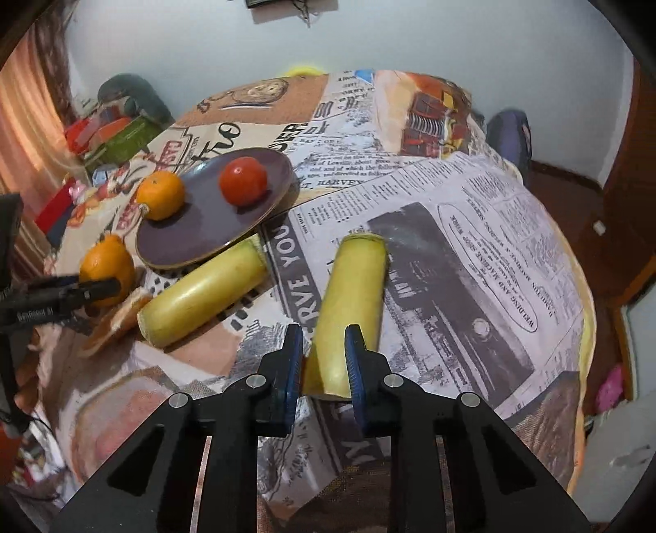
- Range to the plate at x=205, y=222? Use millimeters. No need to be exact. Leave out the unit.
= 245
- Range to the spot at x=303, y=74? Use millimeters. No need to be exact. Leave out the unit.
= 996
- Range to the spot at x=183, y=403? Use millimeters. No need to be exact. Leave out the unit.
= 60
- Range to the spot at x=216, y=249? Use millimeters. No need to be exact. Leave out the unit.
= 193
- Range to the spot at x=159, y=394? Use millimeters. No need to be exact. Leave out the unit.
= 139
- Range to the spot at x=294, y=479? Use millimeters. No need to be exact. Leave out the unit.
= 108
